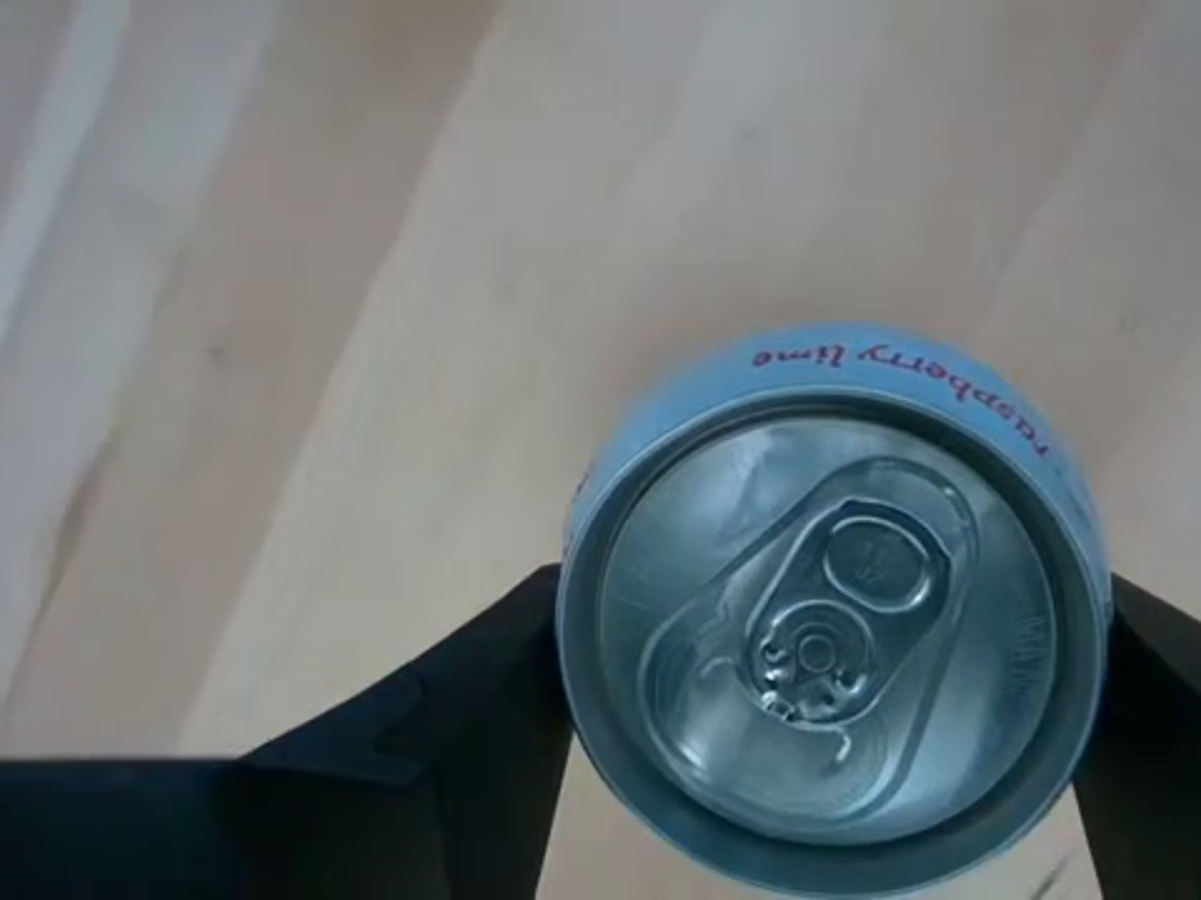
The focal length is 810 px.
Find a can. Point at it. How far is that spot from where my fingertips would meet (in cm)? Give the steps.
Where the fingertips would meet: at (773, 599), depth ≈ 11.0 cm
Can: at (836, 586), depth ≈ 8.3 cm
Forward = object depth - fingertip depth = 8.3 - 11.0 = -2.7 cm
Right of the fingertips ≈ 0.4 cm
Down from the fingertips ≈ -0.6 cm
Total distance = sqrt(forward^2 + right^2 + down^2) = sqrt((-2.7)^2 + 0.4^2 + (-0.6)^2) = 2.8 cm
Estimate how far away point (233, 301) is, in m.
0.21
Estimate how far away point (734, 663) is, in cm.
8.5
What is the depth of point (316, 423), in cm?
21.2
